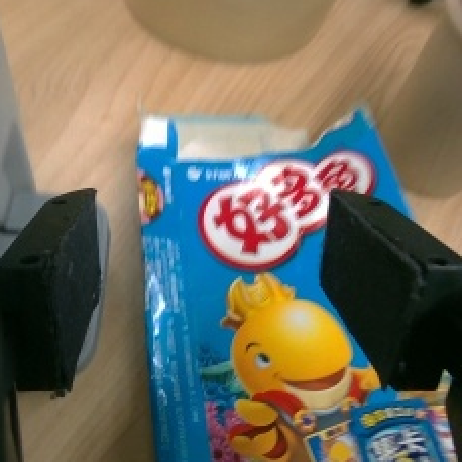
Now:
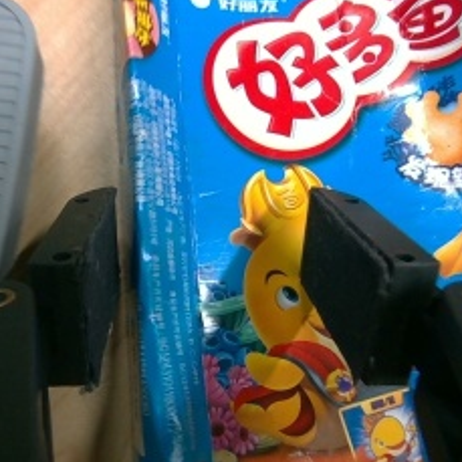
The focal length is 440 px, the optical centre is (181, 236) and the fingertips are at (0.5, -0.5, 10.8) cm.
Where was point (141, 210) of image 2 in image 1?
[148, 314]
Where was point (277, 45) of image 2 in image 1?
[245, 196]
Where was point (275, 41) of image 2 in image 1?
[243, 194]
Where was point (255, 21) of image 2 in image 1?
[229, 184]
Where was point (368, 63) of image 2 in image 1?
[304, 206]
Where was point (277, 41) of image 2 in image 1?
[245, 194]
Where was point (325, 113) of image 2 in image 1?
[279, 239]
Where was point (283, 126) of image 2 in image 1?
[252, 248]
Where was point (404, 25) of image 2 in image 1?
[324, 184]
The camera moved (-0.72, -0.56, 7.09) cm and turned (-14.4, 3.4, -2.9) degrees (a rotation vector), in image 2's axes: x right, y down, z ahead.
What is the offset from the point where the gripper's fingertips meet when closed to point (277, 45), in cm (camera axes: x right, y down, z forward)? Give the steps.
Match in image 1: (245, 196)
Lens distortion: small
Corrected for the turn = (245, 196) rotated by (14.4, -3.4, 2.9) degrees = (226, 83)
Parallax in x = 226 − 277 = -51 px
Pixels from centre = 226 − 181 = 45 px
Depth = (focal length × move right − pixels from centre × move ahead) ÷ parallax = (440 × (-0.72) − 45 × 7.09) ÷ (-51) = (-316.8 − 319.05) ÷ (-51) = -635.85 ÷ (-51) = 12.5 cm
Right of the camera = (x − centre x) × depth ÷ focal length = (277 − 181) × 12.5 ÷ 440 = 2.7 cm
Down from the camera = (y − centre y) × depth ÷ focal length = (45 − 236) × 12.5 ÷ 440 = -5.4 cm
Offset = (right, down, depth) − fingertips = (2.7, -5.4, 12.5) − (0.5, -0.5, 10.8) = (2.2, -4.9, 1.7) cm
Between the fingers? no
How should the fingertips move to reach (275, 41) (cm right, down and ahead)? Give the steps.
Match in image 1: (243, 194)
Lens distortion: small
Corrected for the turn = (243, 194) rotated by (14.4, -3.4, 2.9) degrees = (224, 81)
Parallax in x = 224 − 275 = -51 px
Pixels from centre = 224 − 181 = 43 px
Depth = (focal length × move right − pixels from centre × move ahead) ÷ parallax = (440 × (-0.72) − 43 × 7.09) ÷ (-51) = (-316.8 − 304.87) ÷ (-51) = -621.67 ÷ (-51) = 12.2 cm
Right of the camera = (x − centre x) × depth ÷ focal length = (275 − 181) × 12.2 ÷ 440 = 2.6 cm
Down from the camera = (y − centre y) × depth ÷ focal length = (41 − 236) × 12.2 ÷ 440 = -5.4 cm
Offset = (right, down, depth) − fingertips = (2.6, -5.4, 12.2) − (0.5, -0.5, 10.8) = (2.1, -4.9, 1.4) cm
Between the fingers? no
